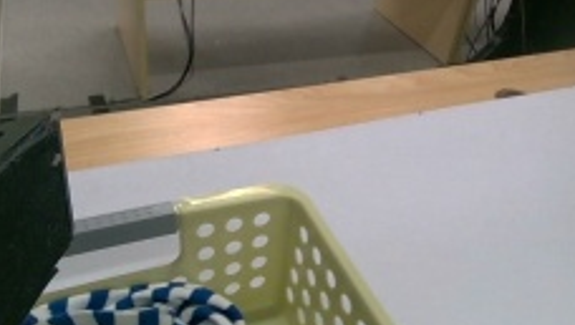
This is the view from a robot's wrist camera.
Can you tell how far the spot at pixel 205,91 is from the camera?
71.7 in
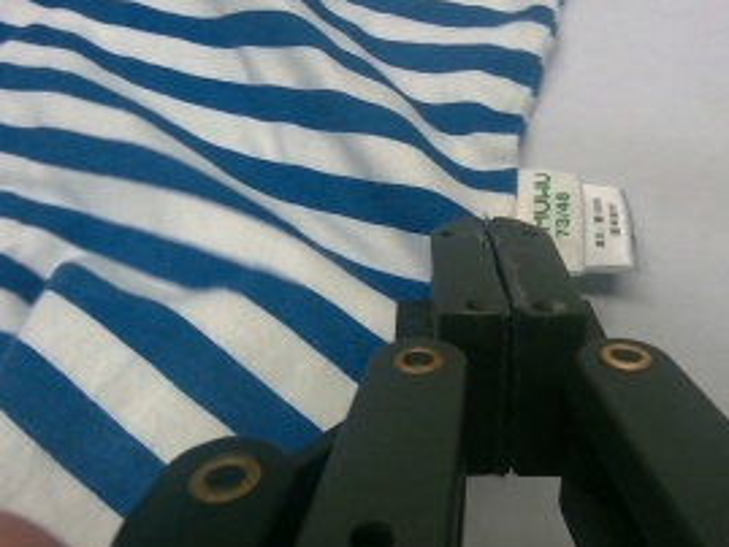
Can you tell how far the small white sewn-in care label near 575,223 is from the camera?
4.5 in
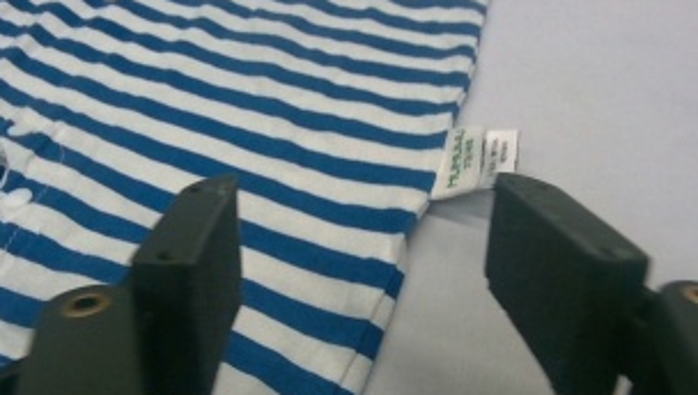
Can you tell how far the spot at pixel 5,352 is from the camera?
5.0 in
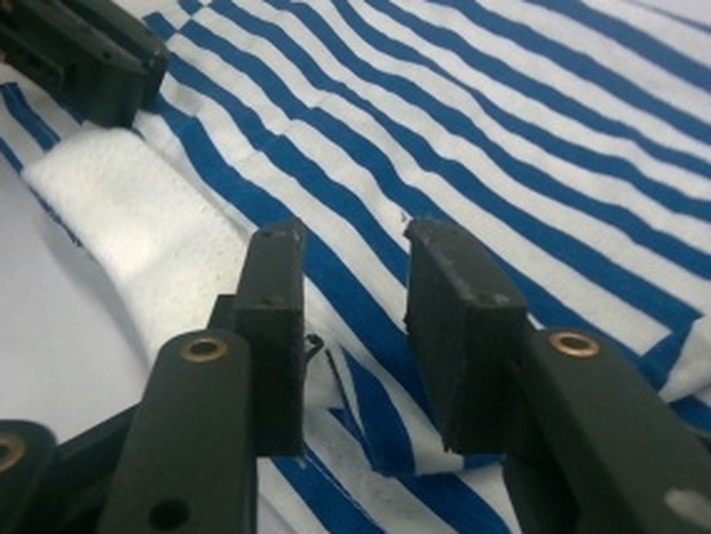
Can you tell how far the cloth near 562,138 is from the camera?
7.1 in
